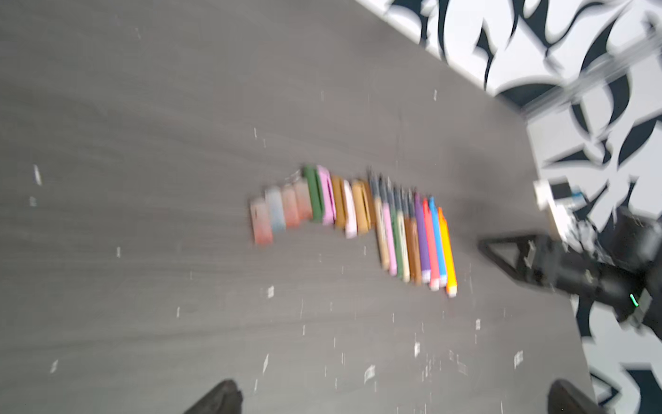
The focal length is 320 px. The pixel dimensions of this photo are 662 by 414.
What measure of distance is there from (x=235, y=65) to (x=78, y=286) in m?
0.237

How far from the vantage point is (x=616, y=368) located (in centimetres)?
58.3

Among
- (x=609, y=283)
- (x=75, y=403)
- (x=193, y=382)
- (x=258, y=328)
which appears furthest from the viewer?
(x=609, y=283)

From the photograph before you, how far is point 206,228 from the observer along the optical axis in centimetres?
30.1

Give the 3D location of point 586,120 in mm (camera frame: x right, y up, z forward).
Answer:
(655, 209, 709)

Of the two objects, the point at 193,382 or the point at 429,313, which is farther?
the point at 429,313

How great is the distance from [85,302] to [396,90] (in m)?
0.451

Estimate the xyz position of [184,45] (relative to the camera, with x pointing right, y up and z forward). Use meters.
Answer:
(-0.137, 0.147, 0.349)

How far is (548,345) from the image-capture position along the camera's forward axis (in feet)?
1.718

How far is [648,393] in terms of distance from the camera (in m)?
0.531

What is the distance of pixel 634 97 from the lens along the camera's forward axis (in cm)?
62.7

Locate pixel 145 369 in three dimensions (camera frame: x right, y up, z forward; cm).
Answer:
(-12.8, -10.9, 25.0)

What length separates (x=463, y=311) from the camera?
43.3cm

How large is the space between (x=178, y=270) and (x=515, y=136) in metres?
0.757

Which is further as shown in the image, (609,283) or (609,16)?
(609,16)

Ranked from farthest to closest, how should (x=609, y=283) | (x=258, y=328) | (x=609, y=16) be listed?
(x=609, y=16) → (x=609, y=283) → (x=258, y=328)

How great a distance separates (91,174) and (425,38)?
0.609 m

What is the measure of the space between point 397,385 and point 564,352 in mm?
449

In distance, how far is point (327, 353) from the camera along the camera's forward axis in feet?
1.035

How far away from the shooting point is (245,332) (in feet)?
0.945

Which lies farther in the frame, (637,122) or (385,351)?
(637,122)

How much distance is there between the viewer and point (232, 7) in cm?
39.5

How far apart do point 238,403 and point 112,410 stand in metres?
0.188
